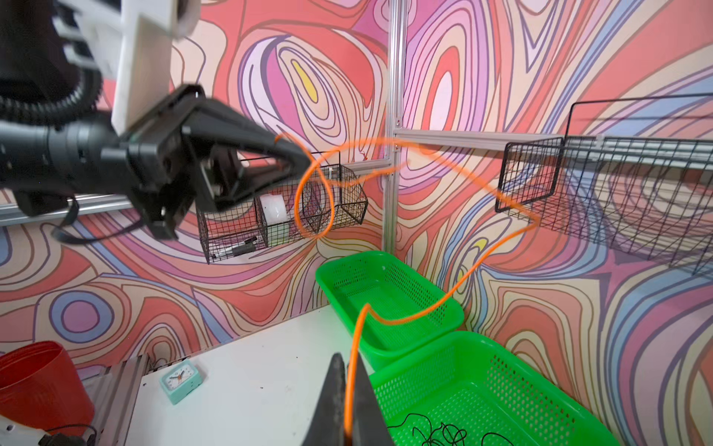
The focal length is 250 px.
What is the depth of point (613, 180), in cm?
37.4
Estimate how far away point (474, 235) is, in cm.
60.0
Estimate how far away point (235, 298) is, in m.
0.690
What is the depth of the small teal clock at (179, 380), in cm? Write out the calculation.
True size ≈ 6.5 cm
Endpoints: (171, 369), (189, 392)
Size in the image = √((189 − 171)² + (392 − 369)²) = 29 px
Depth = focal length × true size / size in the image = 250 × 6.5 / 29 = 56.0 cm
